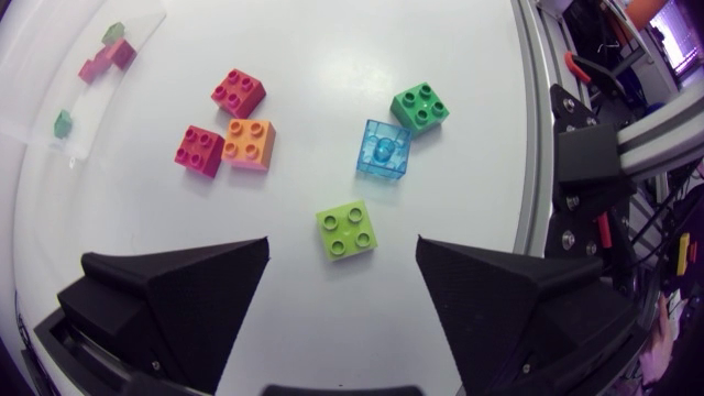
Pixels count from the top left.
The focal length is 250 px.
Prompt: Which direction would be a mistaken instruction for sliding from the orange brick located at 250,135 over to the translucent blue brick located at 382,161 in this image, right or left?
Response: left

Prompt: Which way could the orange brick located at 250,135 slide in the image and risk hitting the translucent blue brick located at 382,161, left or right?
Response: right

